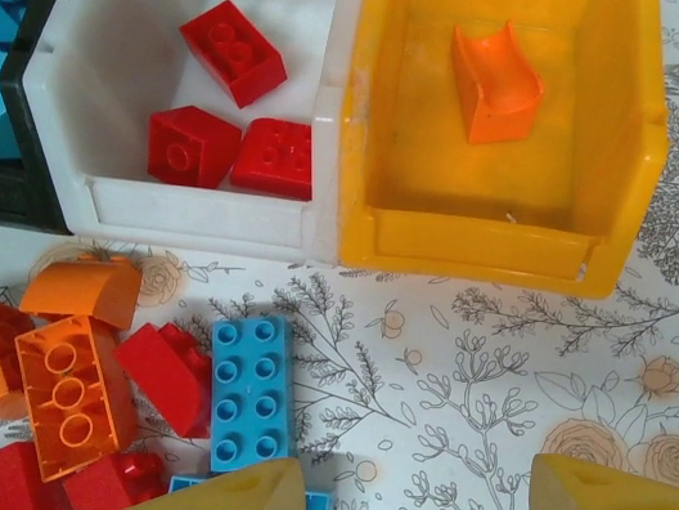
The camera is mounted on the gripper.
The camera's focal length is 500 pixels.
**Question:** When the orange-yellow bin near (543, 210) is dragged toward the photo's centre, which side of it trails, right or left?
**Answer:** right

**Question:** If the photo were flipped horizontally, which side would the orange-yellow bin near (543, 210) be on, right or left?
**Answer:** left

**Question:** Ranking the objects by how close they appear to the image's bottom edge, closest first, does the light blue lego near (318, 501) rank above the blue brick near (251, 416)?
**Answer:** yes

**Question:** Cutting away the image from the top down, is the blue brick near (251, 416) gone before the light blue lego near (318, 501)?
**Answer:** yes

